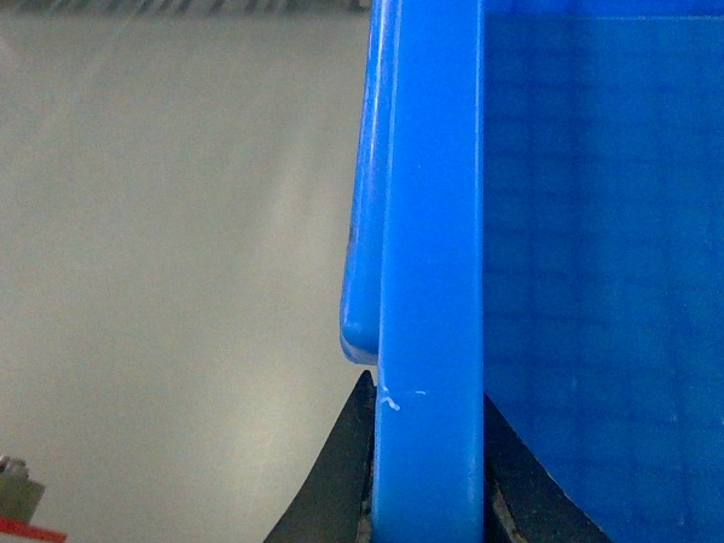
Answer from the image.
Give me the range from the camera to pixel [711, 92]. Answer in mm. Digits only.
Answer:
252
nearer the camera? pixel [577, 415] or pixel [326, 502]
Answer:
pixel [326, 502]
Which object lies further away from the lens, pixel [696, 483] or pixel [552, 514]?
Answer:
pixel [696, 483]
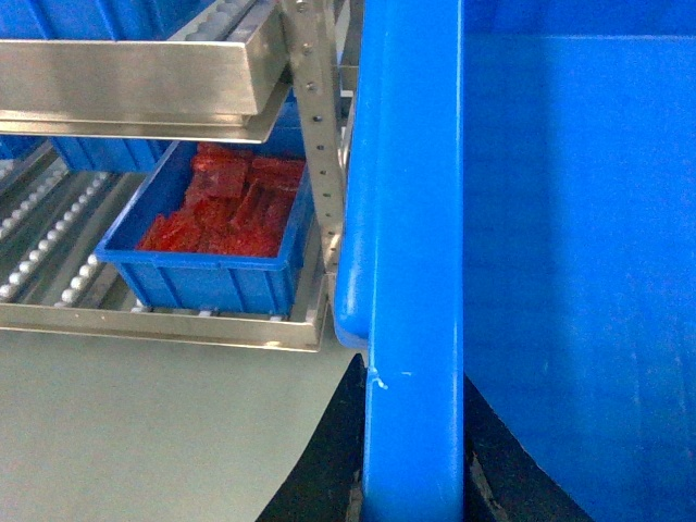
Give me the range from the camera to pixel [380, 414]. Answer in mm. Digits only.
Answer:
66
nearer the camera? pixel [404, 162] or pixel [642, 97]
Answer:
pixel [404, 162]
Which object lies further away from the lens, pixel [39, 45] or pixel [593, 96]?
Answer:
pixel [39, 45]
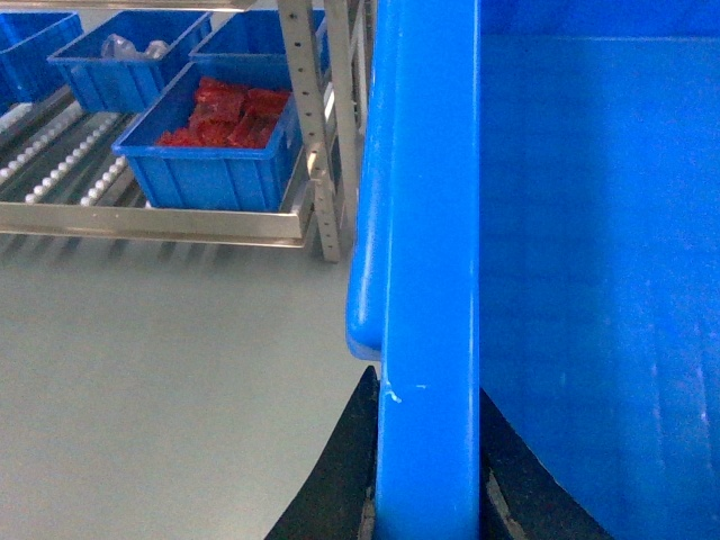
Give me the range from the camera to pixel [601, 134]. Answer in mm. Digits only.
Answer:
256
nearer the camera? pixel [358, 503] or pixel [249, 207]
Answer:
pixel [358, 503]
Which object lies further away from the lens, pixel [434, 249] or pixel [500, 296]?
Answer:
pixel [500, 296]
